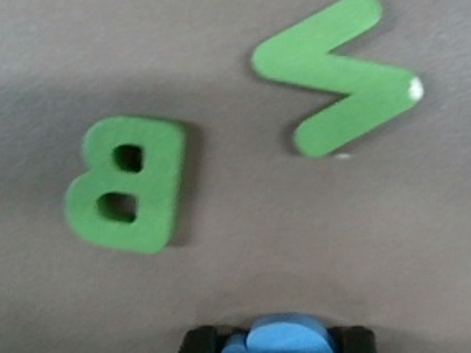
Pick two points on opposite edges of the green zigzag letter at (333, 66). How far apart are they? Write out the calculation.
Physical size ≈ 2.9 cm
Endpoints: (307, 19), (369, 130)
Apparent size = √((369 - 307)² + (130 - 19)²) = 127 px
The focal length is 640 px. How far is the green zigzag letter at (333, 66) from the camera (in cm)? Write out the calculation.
Depth = focal length × physical size / apparent size = 640 × 2.9 / 127 = 14.6 cm
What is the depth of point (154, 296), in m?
0.158
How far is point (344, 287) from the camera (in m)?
0.157
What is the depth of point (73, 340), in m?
0.158
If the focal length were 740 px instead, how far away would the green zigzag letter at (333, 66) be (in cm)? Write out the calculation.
Depth = focal length × physical size / apparent size = 740 × 2.9 / 127 = 16.9 cm
